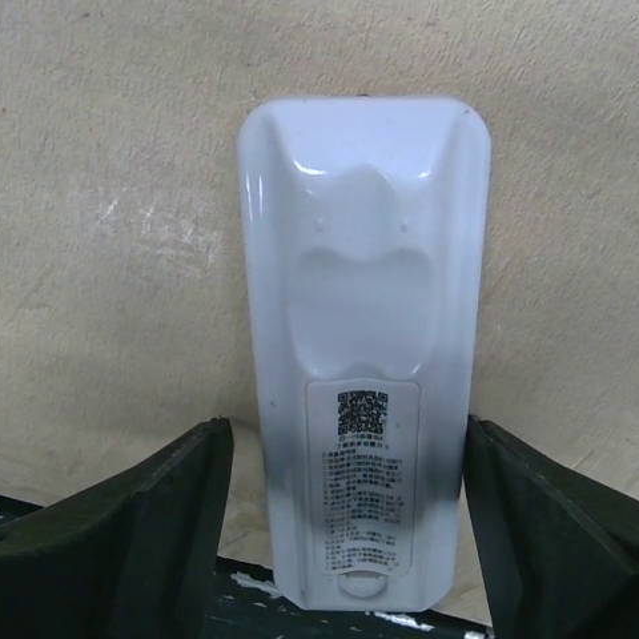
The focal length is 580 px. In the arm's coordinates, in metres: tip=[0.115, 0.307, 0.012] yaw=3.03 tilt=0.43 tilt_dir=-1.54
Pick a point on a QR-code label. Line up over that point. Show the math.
QR-code label: pixel (361, 402)
Where the gripper would land: (346, 429)
Error right in the picture ≈ 0.005 m
Error up in the picture ≈ 0.019 m
Picture right, in the arm's axes = (cos(yaw), sin(yaw)) = (cos(3.03), sin(3.03)) = (-0.994, 0.111)
Picture up, in the arm's axes = (-sin(yaw), cos(yaw)) = (-0.111, -0.994)
Move = error right × picture right + error up × picture up = 0.005 × (-0.994, 0.111) + 0.019 × (-0.111, -0.994) = (-0.007, -0.018) m
Goal = tip + move = (0.115, 0.307) + (-0.007, -0.018) = (0.108, 0.289) m
Distance to move = √((-0.007)² + (-0.018)²) = 0.019 m
Already lined up (within 0.02 m)? 0.019 < 0.02, so yes
